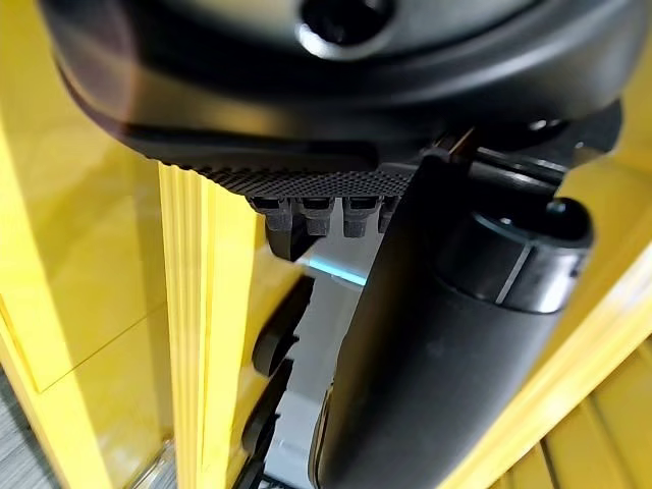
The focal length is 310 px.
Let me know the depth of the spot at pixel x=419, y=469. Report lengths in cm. 7.3
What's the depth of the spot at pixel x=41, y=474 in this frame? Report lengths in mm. 927
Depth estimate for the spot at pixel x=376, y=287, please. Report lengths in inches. 2.6
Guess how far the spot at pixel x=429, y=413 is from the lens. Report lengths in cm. 6.4
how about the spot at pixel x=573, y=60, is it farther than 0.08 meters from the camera No.
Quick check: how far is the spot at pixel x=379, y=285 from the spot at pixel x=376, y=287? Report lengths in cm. 0.2
